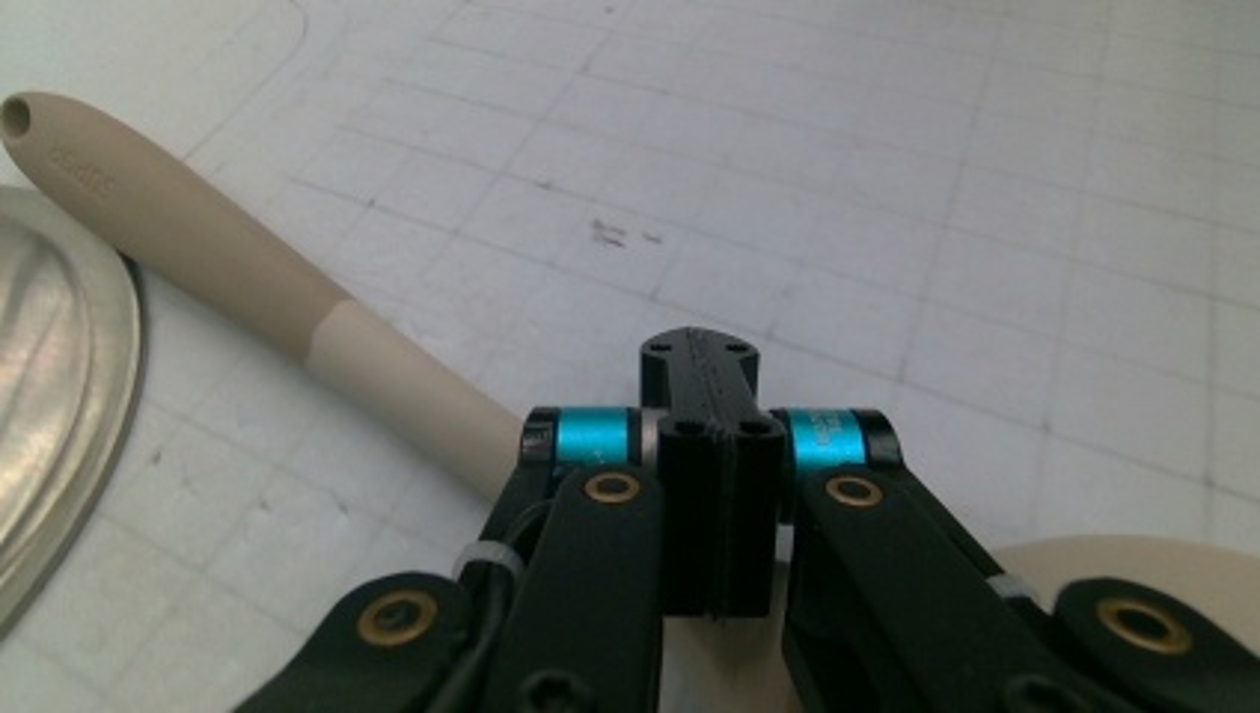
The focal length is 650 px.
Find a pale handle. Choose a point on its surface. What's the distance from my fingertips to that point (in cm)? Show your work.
Where the fingertips would meet: at (685, 398), depth ~ 11.4 cm
Pale handle: at (120, 185), depth ~ 12.7 cm
Forward = object depth - fingertip depth = 12.7 - 11.4 = 1.3 cm
Right of the fingertips ~ -11.1 cm
Down from the fingertips ~ -4.1 cm
Distance = sqrt(forward**2 + right**2 + down**2) = sqrt(1.3**2 + (-11.1)**2 + (-4.1)**2) = 11.9 cm
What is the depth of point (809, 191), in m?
0.140
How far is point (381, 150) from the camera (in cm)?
15.7
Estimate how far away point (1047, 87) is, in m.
0.152
